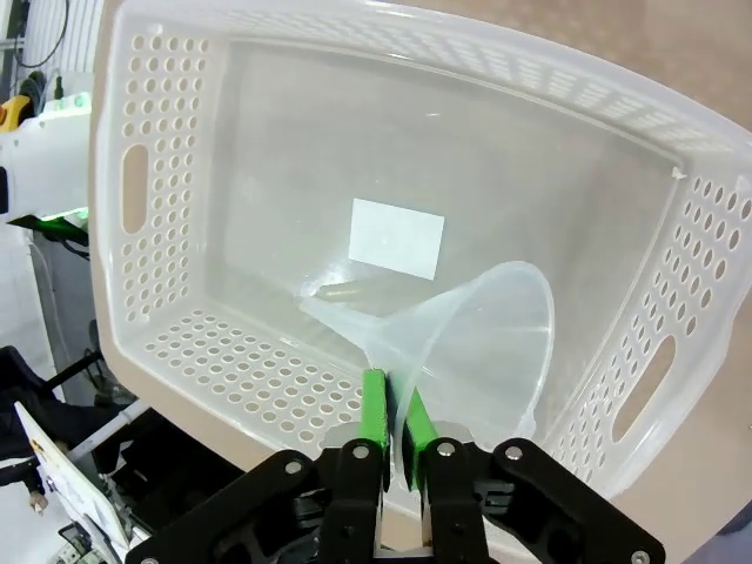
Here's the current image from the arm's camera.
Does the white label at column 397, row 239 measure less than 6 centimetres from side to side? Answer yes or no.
Yes
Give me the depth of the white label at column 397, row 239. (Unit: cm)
22.5
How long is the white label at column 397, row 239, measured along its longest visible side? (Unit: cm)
5.0
